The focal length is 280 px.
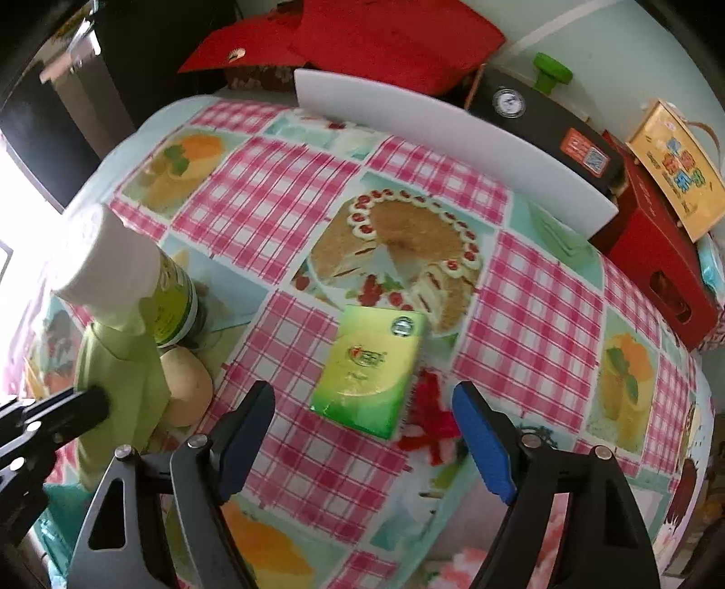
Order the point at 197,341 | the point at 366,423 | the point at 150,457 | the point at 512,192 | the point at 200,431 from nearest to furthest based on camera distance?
1. the point at 150,457
2. the point at 366,423
3. the point at 200,431
4. the point at 197,341
5. the point at 512,192

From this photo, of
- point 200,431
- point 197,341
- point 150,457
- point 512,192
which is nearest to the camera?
point 150,457

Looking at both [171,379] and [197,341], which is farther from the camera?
[197,341]

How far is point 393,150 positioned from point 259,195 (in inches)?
4.79

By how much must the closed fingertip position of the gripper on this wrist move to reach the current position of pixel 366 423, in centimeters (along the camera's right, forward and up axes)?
(0.1, -0.9, -1.5)

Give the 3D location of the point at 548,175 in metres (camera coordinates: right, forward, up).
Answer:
(0.189, 0.208, 0.138)

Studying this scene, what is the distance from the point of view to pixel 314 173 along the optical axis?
0.20m

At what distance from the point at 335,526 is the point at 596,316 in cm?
25.4

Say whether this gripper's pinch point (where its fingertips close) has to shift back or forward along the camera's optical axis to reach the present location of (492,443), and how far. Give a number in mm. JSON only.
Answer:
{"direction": "back", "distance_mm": 55}

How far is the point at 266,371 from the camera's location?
0.521ft

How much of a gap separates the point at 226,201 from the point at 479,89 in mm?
251

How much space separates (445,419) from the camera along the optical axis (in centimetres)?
13.3

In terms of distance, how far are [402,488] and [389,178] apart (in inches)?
8.70

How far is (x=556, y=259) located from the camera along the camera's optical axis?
18.9cm

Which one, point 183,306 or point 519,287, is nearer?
point 183,306

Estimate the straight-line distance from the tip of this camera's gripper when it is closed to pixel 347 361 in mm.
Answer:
16

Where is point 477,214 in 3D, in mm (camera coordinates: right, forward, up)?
(92, 197, 77)

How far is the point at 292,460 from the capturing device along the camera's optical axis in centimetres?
14.1

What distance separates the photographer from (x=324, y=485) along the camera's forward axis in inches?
5.38

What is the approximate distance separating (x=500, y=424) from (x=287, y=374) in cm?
12.1

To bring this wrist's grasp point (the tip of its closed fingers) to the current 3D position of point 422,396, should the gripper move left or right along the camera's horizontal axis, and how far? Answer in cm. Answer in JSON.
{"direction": "right", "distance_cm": 3.0}

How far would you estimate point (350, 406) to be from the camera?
12.6 centimetres

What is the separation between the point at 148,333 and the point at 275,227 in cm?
11.7

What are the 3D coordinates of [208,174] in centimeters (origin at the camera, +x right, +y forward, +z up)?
(-14.1, 20.6, 12.6)

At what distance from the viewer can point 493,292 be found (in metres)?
0.18

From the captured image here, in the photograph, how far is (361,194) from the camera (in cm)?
19.9
